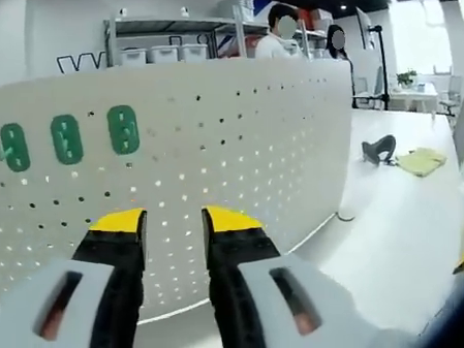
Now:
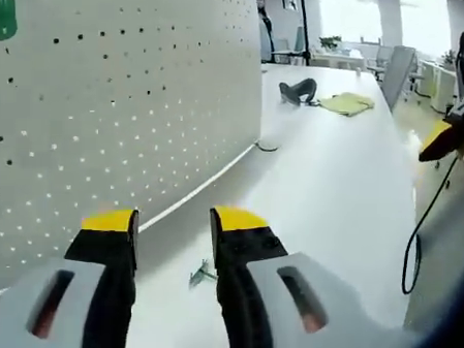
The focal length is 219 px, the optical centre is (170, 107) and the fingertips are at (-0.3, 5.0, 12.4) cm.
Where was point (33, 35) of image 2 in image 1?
[155, 147]
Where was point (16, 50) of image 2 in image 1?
[138, 162]
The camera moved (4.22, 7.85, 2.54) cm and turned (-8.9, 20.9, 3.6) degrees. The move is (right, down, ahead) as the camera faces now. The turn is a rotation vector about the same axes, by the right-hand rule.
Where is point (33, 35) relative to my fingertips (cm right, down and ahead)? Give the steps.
In image 1: (155, 147)
Lens distortion: too large to triangulate
Depth: about 16.8 cm
Right of the camera: about -12.8 cm
Down from the camera: about -6.7 cm
From the fingertips = (right, down, depth) - fingertips = (-12.8, -6.7, 16.8) - (-0.3, 5.0, 12.4) = (-12.5, -11.7, 4.4) cm
Between the fingers? no
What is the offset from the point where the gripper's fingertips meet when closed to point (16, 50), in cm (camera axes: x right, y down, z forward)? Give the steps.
In image 1: (138, 162)
Lens distortion: too large to triangulate
Depth: about 15.9 cm
Right of the camera: about -14.1 cm
Down from the camera: about -5.2 cm
From the fingertips = (right, down, depth) - fingertips = (-14.1, -5.2, 15.9) - (-0.3, 5.0, 12.4) = (-13.8, -10.2, 3.5) cm
Between the fingers? no
